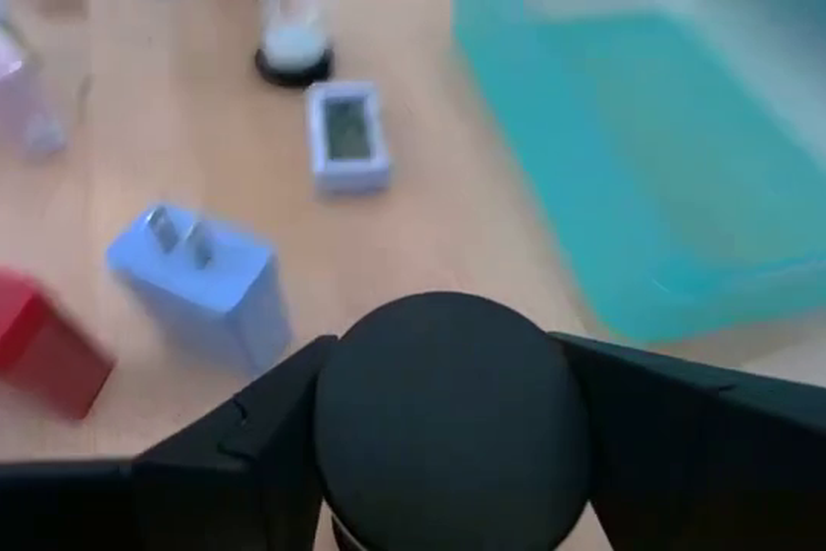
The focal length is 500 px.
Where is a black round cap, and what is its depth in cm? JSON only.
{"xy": [450, 406], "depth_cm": 7.8}
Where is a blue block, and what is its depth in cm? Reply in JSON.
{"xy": [202, 286], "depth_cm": 14.4}
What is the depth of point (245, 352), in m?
0.165
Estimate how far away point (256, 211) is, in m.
0.230
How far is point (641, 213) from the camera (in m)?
0.162
